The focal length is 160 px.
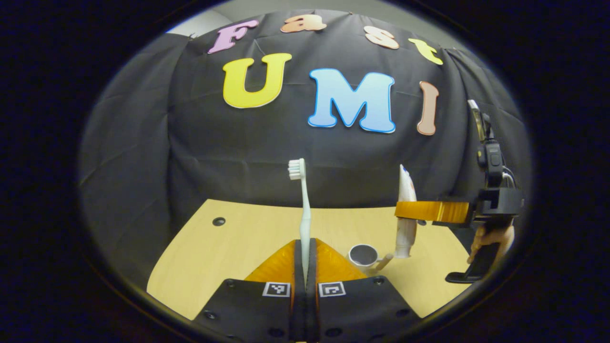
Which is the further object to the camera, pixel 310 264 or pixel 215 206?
pixel 215 206

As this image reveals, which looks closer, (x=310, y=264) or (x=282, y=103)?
(x=310, y=264)

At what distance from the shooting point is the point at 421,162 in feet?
2.192

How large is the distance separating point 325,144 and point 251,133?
1.147ft

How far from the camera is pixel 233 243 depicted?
46.0 centimetres

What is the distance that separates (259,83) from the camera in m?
0.567

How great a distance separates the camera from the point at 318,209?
0.708 metres

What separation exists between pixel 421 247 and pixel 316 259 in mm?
635

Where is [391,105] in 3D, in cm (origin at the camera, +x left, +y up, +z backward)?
(-40.7, 36.8, -56.3)

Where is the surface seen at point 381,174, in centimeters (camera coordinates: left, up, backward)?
(-38.5, -0.2, -69.4)

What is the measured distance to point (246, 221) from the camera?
58.4cm

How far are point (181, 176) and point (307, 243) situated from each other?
0.967m

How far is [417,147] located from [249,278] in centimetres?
88.1

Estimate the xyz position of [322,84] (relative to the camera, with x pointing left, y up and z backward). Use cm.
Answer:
(-8.1, 47.0, -57.9)

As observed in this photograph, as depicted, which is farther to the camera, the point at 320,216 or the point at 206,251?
the point at 320,216

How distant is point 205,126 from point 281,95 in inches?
16.67

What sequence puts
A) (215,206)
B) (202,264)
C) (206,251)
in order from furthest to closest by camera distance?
1. (215,206)
2. (206,251)
3. (202,264)

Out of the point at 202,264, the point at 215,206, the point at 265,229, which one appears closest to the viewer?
the point at 202,264

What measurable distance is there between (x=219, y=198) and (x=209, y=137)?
0.394 meters

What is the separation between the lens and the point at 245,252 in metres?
0.431

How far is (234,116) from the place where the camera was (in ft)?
2.011

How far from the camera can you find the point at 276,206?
0.785 meters

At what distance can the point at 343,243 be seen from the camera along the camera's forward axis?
0.500 m
